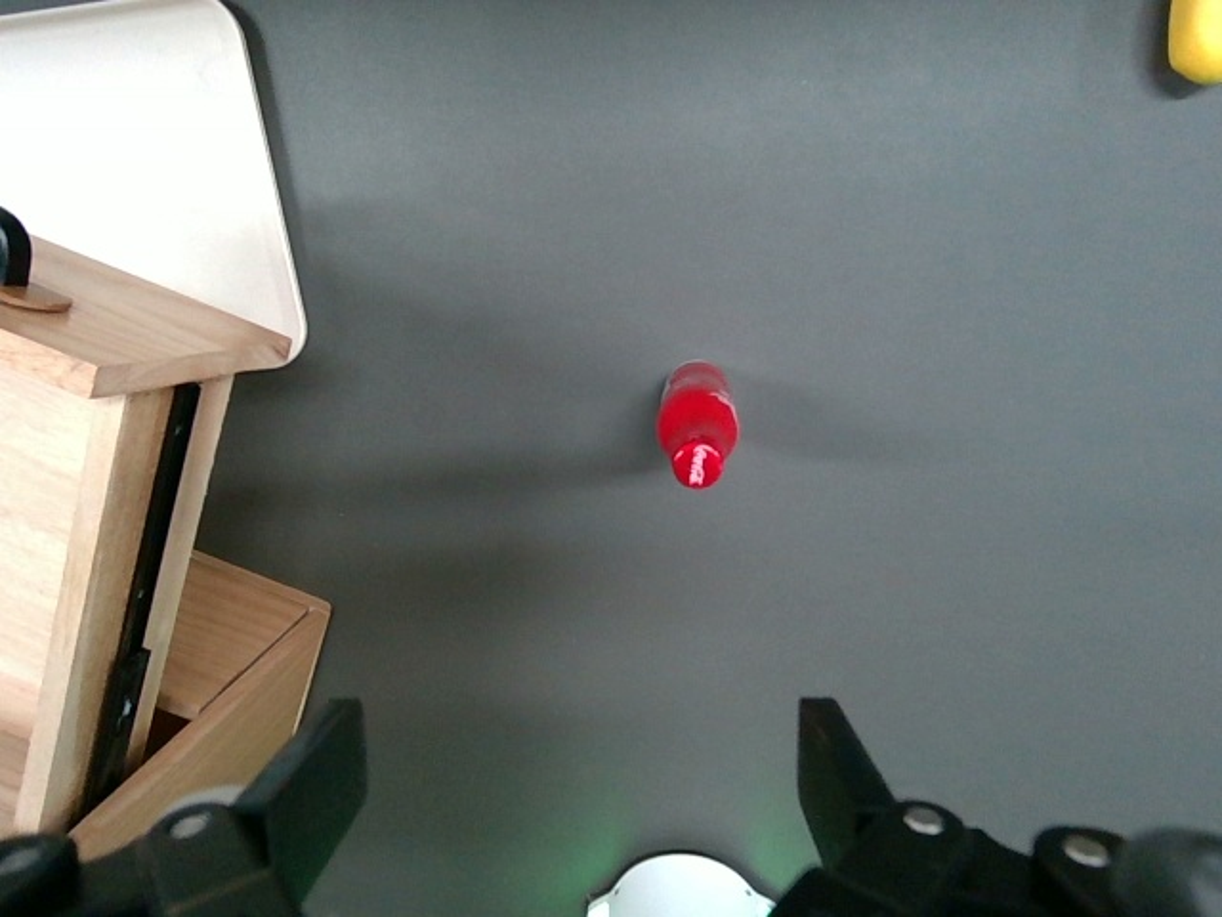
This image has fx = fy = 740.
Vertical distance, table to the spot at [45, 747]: 28 centimeters
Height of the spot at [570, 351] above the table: 0 centimeters
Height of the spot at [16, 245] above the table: 26 centimeters
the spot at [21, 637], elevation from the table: 19 centimeters
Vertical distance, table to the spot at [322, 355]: 0 centimeters
